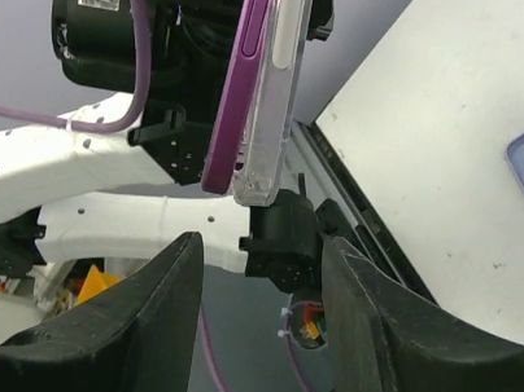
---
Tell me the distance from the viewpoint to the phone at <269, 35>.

Approx. 12.5 cm.

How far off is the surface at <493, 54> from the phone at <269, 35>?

Approx. 47.0 cm.

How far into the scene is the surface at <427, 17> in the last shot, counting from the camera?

Approx. 61.9 cm.

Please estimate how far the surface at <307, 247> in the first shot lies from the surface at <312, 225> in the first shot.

Approx. 3.3 cm.

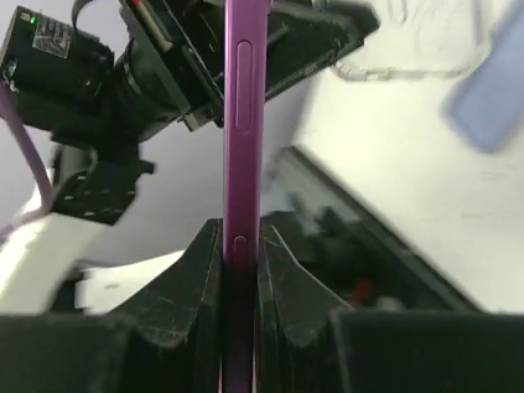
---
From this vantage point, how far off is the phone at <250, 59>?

Approx. 9.8 cm.

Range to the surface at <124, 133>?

Approx. 34.2 cm.

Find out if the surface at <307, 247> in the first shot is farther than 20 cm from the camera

Yes.

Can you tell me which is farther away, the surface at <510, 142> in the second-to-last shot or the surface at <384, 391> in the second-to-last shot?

The surface at <510, 142> in the second-to-last shot.

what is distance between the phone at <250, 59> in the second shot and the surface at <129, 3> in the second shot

Approx. 18.1 cm.

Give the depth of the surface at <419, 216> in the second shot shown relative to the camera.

Approx. 51.5 cm.

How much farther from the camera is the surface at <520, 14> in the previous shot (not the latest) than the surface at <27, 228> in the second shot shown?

9.7 cm.

